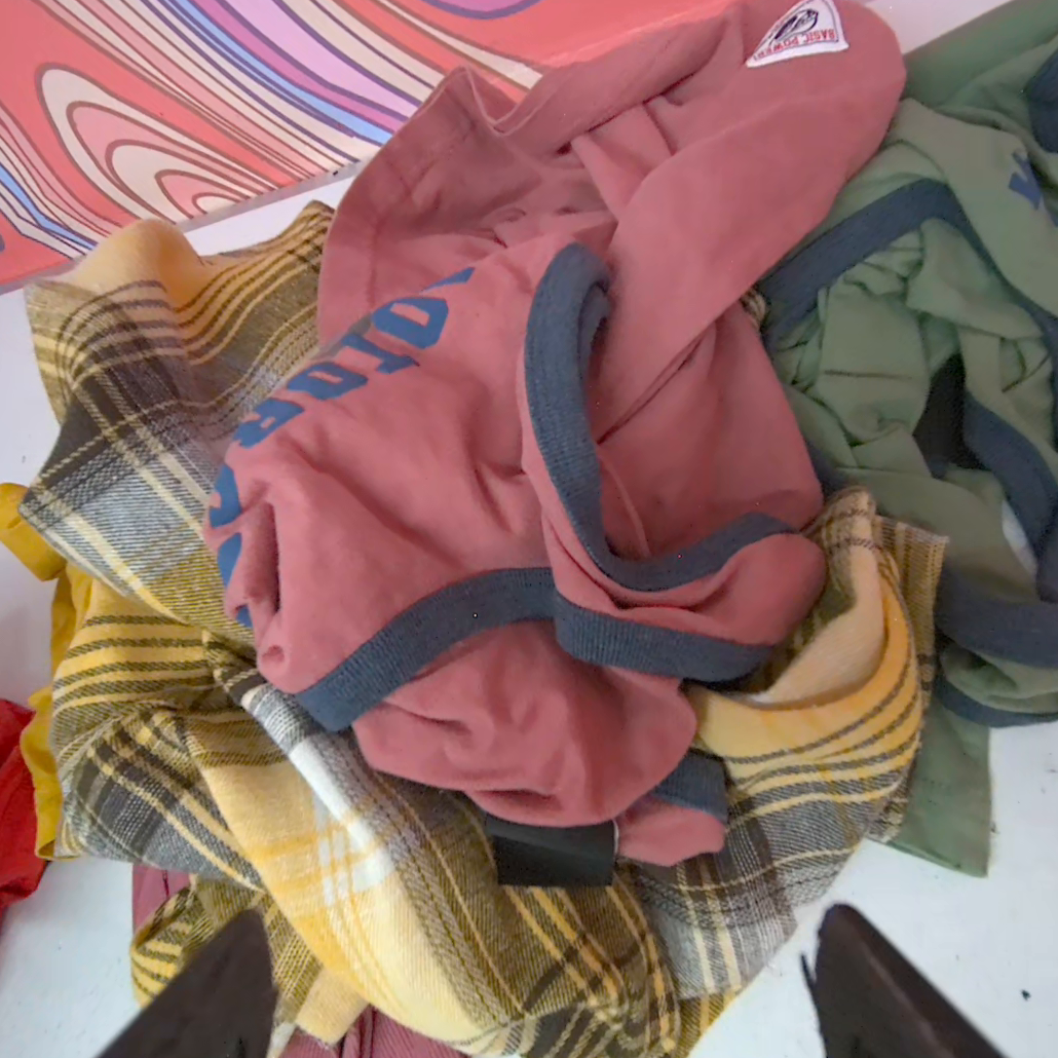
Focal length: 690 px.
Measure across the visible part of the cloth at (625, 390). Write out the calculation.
Actual size ~ 19.9 cm
Opposite edges: (325, 271), (807, 462)
Size in pixels = sqrt((807 - 325)**2 + (462 - 271)**2) = 518 px
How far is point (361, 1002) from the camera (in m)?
0.218
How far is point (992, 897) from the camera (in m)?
0.218
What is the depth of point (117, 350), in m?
0.213
